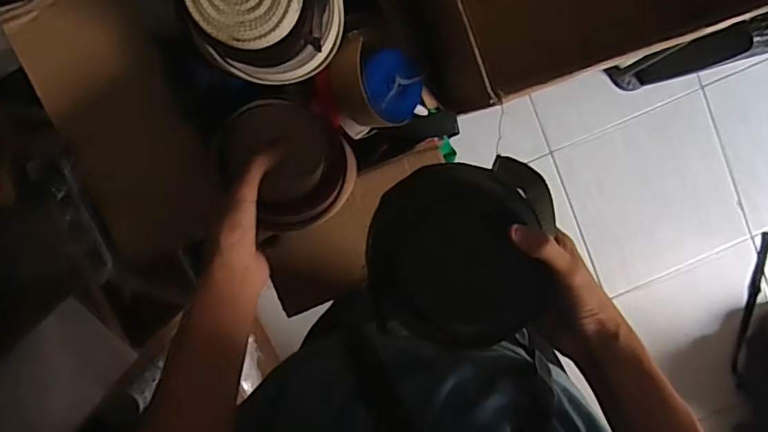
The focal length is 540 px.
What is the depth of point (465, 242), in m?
0.397
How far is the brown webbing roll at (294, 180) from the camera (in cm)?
52.0
